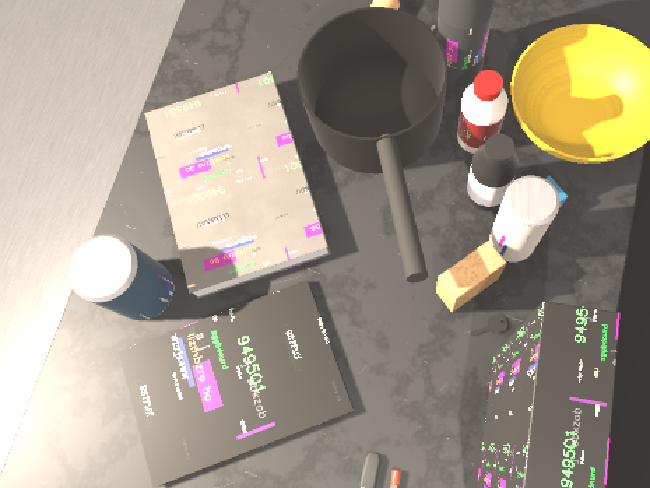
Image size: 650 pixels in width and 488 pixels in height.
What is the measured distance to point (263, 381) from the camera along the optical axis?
0.696m

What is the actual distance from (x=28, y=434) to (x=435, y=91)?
635 mm

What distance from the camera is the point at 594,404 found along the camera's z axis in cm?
39.1

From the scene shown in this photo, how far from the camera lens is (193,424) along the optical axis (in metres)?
0.692

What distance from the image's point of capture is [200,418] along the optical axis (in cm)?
69.3

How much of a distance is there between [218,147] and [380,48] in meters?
0.240

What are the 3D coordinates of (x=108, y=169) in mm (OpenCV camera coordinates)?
(-648, -221, 1911)

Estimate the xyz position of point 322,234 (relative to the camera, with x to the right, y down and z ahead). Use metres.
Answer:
(-0.003, -0.011, 0.721)

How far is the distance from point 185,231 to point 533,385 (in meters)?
0.470

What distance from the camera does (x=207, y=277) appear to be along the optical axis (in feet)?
2.376

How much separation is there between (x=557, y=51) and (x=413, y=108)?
0.612ft

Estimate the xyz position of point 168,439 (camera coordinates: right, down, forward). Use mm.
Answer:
(-173, 217, 691)

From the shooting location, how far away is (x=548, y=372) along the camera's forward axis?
0.401 m

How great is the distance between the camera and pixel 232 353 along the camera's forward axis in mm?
711

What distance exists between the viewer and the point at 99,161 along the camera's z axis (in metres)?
1.924

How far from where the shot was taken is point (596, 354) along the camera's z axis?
40.0 cm
